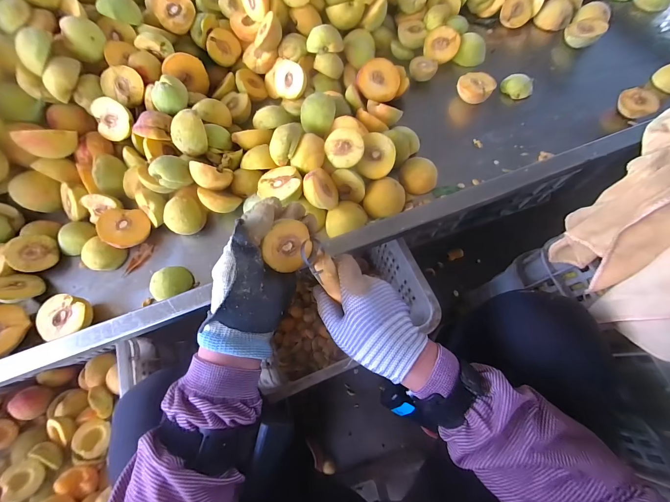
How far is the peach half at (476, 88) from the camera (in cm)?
52.7
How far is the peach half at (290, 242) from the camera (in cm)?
31.5
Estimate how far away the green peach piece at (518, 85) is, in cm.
52.9
